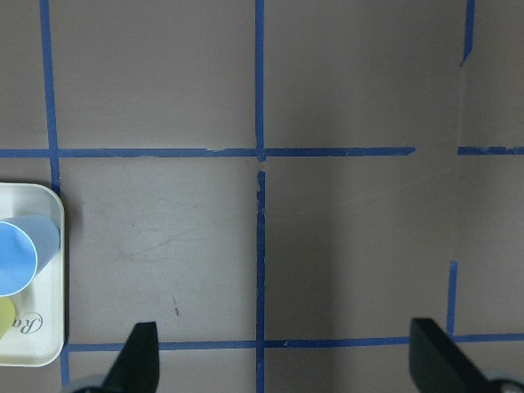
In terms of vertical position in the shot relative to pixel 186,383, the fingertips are further up.
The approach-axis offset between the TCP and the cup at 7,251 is 30 cm.
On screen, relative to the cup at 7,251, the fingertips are lower.
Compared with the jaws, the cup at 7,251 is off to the left.
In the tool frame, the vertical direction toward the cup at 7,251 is down.
